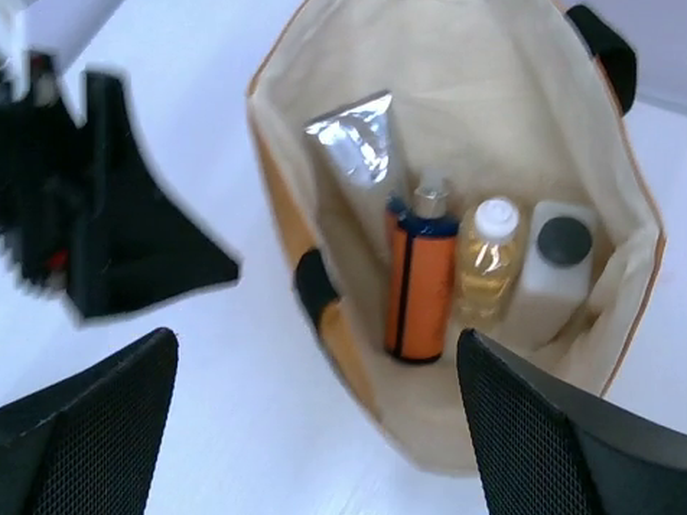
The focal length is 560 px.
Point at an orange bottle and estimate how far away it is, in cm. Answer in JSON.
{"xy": [426, 228], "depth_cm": 46.9}
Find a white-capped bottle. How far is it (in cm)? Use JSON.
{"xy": [487, 243], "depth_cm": 41.2}
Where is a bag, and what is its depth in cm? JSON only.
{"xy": [507, 104], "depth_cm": 39.2}
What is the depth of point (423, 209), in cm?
47.6
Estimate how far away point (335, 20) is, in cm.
36.7
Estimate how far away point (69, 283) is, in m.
0.237
